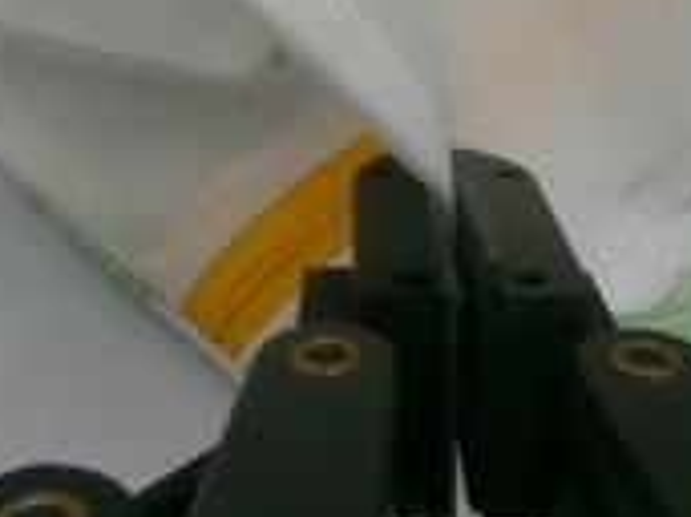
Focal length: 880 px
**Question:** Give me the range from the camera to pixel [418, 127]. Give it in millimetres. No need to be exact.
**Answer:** approx. 108 millimetres

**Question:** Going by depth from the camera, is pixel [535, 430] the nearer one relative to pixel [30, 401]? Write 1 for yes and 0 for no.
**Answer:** 1

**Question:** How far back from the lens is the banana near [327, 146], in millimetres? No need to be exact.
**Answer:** can't see any banana

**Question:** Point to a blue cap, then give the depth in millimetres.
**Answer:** can't see any blue cap

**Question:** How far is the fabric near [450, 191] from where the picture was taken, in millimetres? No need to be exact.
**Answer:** approx. 108 millimetres

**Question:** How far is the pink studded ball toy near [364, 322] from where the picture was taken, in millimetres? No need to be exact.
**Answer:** can't see any pink studded ball toy

